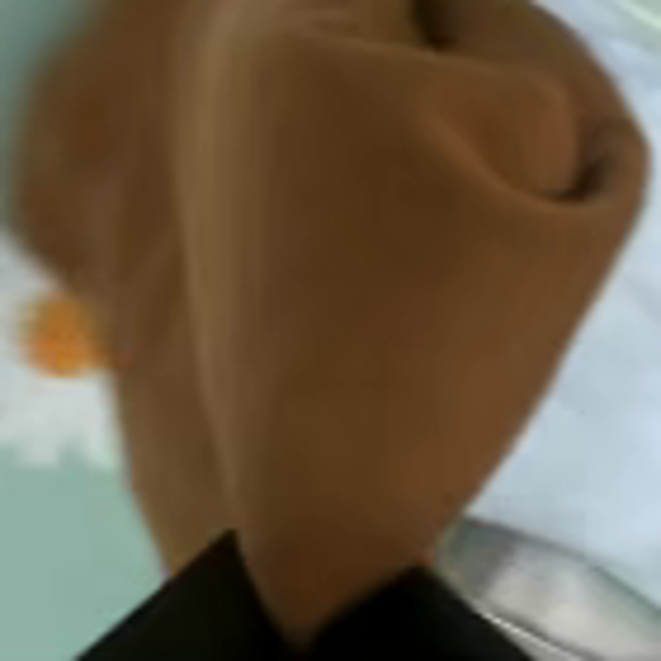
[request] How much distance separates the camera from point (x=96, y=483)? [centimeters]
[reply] 47.2cm
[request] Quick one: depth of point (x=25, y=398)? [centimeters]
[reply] 46.3cm
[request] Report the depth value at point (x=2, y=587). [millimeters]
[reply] 488mm
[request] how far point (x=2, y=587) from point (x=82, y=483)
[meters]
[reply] 0.066m
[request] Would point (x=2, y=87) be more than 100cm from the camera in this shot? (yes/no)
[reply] no
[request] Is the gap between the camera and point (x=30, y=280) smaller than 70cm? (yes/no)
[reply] yes
